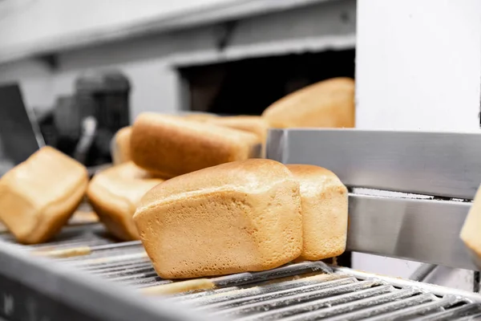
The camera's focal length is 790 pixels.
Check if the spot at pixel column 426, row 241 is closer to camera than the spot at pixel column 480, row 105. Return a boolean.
True

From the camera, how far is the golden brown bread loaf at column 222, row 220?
Approx. 1.02 m.

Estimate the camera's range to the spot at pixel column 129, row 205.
Approx. 1.34 m.

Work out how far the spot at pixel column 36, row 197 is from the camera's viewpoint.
Approx. 1.40 m.

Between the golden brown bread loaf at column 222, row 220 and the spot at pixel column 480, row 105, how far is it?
Approx. 0.48 m.

